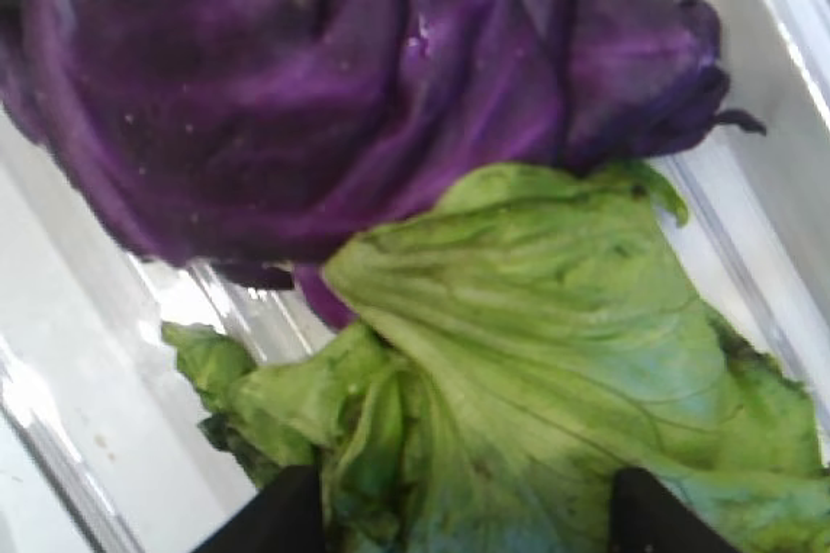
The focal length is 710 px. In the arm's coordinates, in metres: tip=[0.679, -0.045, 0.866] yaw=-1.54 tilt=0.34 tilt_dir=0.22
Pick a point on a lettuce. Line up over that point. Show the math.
Lettuce: pixel (552, 434)
Where the gripper would land: (467, 522)
Error right in the image ≈ 0.014 m
Error up in the image ≈ 0.016 m
Image right, in the arm's axes = (cos(yaw), sin(yaw)) = (cos(-1.54), sin(-1.54)) = (0.031, -1.000)
Image up, in the arm's axes = (-sin(yaw), cos(yaw)) = (1.000, 0.031)
Move = error right * image right + error up * image up = 0.014 * (0.031, -1.000) + 0.016 * (1.000, 0.031) = (0.016, -0.014) m
Goal = tip + move = (0.679, -0.045) + (0.016, -0.014) = (0.695, -0.059) m
Distance to move = sqrt(0.016^2 + (-0.014)^2) = 0.021 m
Lined up to begin with (within 0.02 m)? 0.021 >= 0.02, so no
